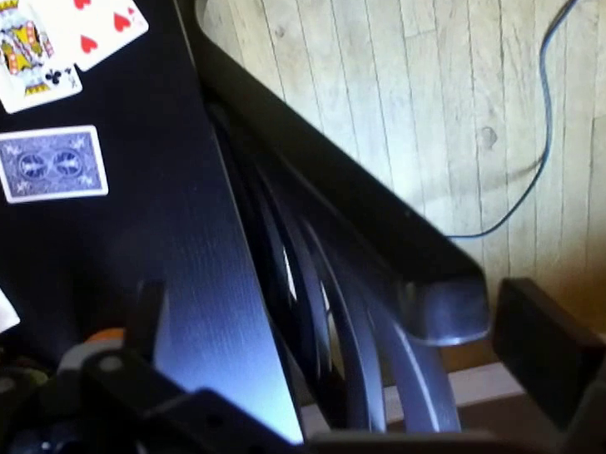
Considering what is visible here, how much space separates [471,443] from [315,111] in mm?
1244

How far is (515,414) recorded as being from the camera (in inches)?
65.33

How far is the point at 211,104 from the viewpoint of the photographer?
0.516 m

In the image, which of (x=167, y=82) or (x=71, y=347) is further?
(x=71, y=347)

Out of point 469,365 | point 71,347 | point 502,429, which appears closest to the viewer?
point 71,347

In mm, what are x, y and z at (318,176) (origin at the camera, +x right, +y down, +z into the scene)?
(8, -28, 344)

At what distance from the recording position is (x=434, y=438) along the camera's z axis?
4.00 inches

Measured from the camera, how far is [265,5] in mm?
1182

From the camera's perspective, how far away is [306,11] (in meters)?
1.201

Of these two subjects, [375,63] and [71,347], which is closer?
[71,347]

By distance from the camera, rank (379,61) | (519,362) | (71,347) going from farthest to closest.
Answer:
1. (379,61)
2. (71,347)
3. (519,362)

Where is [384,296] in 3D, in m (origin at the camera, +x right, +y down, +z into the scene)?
(0.037, 0.032, 0.291)

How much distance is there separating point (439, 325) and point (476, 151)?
1208 millimetres

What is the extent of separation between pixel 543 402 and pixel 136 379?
0.093 m

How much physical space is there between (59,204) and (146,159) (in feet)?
0.291

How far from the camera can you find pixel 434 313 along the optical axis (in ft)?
0.902

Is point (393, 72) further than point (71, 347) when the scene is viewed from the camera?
Yes

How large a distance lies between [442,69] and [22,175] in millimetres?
1012

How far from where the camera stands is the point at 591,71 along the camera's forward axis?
1.373 metres

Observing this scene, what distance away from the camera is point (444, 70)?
1.312 metres

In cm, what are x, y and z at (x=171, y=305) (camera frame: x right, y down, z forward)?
(-12.9, 7.7, 58.6)

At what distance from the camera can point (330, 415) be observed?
677mm

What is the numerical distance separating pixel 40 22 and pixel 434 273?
0.339 meters
